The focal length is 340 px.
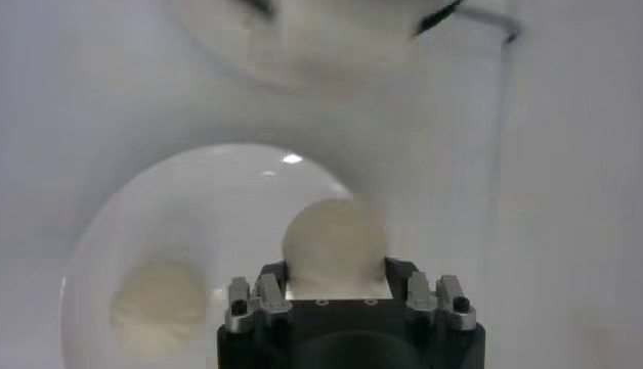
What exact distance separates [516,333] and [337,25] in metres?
0.507

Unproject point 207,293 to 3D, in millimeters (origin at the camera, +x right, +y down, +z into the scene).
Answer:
(-115, 111, 338)

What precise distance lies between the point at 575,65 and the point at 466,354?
22.78 inches

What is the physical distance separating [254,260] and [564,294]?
19.11 inches

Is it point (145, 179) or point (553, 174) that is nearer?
point (145, 179)

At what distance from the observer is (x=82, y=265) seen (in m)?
0.289

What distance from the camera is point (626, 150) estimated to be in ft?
1.859

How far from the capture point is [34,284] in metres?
0.293

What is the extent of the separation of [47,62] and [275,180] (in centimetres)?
22.8

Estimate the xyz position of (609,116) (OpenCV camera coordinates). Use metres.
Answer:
(0.477, -0.113, 0.553)

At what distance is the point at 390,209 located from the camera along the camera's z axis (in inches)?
16.26

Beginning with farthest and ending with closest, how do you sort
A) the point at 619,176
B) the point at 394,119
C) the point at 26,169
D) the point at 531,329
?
the point at 619,176
the point at 531,329
the point at 394,119
the point at 26,169

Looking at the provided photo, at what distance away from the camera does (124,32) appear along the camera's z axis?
32.1 centimetres

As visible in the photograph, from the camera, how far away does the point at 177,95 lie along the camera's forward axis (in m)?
0.335

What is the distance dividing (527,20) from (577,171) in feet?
0.800

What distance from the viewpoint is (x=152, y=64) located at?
328 mm

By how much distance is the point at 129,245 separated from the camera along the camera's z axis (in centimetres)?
30.9

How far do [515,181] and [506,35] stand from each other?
20.8cm

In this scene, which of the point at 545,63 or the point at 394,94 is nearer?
the point at 394,94

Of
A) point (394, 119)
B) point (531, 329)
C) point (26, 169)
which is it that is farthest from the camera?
point (531, 329)

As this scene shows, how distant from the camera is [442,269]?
438mm

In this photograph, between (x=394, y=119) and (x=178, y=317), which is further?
(x=394, y=119)

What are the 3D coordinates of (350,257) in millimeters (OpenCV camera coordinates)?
(19, 47, 218)
